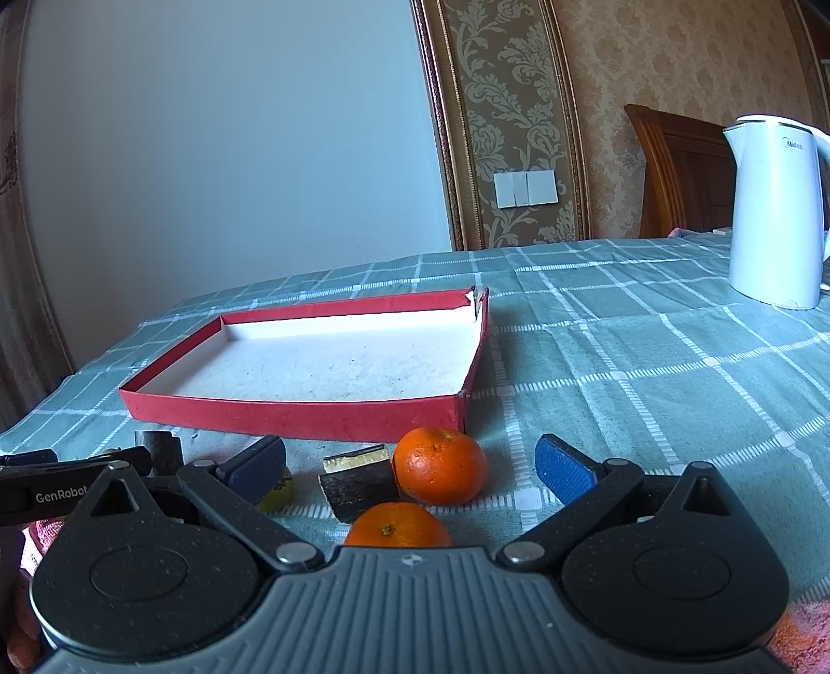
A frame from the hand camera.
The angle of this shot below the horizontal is 23°.
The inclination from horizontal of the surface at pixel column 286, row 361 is 1°.
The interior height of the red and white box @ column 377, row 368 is 32 millimeters.
